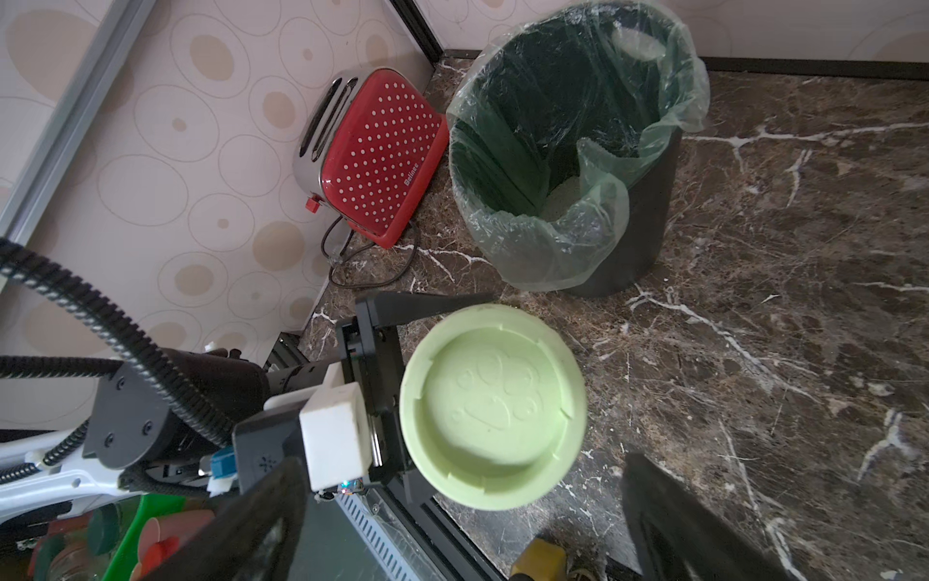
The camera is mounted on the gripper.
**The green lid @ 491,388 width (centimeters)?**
7.6cm

